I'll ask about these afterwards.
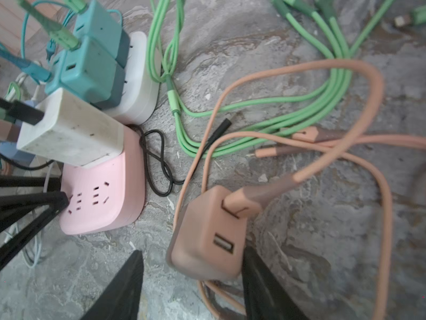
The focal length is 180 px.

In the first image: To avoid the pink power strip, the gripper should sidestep right.
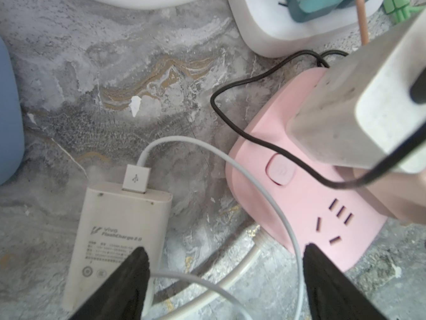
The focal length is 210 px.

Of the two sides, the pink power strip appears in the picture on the right.
